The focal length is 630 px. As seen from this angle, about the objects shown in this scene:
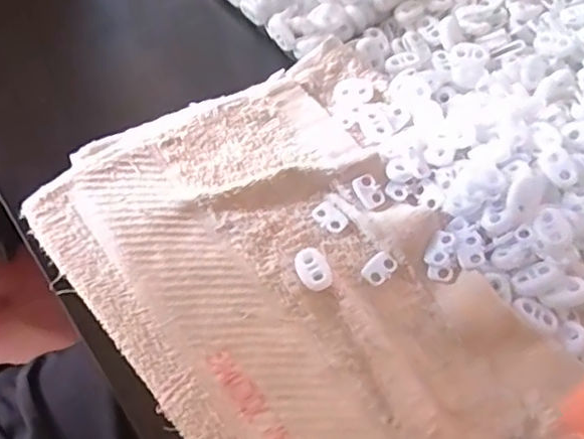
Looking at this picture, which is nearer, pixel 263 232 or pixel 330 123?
pixel 263 232

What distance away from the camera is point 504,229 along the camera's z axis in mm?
318

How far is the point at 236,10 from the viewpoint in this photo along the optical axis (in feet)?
1.364

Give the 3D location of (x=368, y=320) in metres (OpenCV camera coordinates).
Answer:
(0.036, 0.048, 0.299)

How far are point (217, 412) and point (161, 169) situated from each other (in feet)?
0.442

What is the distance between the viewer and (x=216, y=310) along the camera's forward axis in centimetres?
30.0

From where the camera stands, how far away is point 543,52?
1.275ft

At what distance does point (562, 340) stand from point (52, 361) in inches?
13.02

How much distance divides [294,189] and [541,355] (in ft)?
0.473

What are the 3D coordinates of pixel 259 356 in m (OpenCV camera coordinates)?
(-0.015, 0.063, 0.291)

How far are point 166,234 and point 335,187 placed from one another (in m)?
0.092

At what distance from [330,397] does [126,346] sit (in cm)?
9.6

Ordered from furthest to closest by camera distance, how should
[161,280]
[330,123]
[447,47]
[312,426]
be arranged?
[447,47] → [330,123] → [161,280] → [312,426]

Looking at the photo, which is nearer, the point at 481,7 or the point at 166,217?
the point at 166,217

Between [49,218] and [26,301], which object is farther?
[26,301]

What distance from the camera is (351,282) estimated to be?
0.314 metres

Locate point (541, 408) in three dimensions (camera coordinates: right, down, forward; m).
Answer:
(0.113, 0.085, 0.291)

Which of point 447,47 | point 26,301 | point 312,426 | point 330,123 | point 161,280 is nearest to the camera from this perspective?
point 312,426

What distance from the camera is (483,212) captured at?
1.056ft

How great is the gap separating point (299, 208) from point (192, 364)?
0.328 feet

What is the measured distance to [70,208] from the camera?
321 millimetres

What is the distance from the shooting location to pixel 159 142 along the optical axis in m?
0.343

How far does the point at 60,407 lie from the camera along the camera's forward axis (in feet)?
1.380
